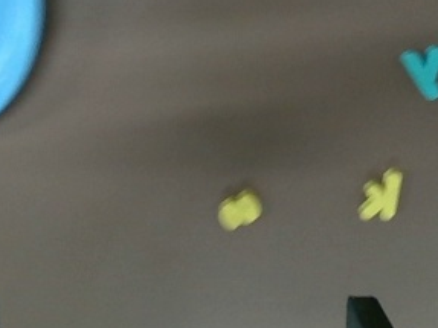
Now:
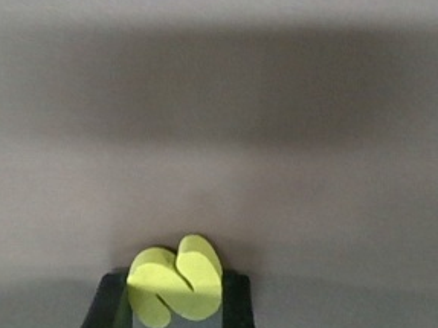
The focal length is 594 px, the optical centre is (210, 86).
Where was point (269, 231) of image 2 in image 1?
[267, 175]
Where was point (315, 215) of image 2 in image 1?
[284, 167]
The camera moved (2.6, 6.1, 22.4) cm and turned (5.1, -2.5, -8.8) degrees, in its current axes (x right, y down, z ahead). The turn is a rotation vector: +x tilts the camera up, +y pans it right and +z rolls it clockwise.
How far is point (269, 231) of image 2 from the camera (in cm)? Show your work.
In image 1: (267, 175)
Lens distortion: small
Without the rotation = (267, 175) rotated by (-5.1, 2.5, 8.8) degrees = (276, 240)
Shift in y = 240 - 231 = 9 px, too small to triangulate
Depth ≈ 15.0 cm
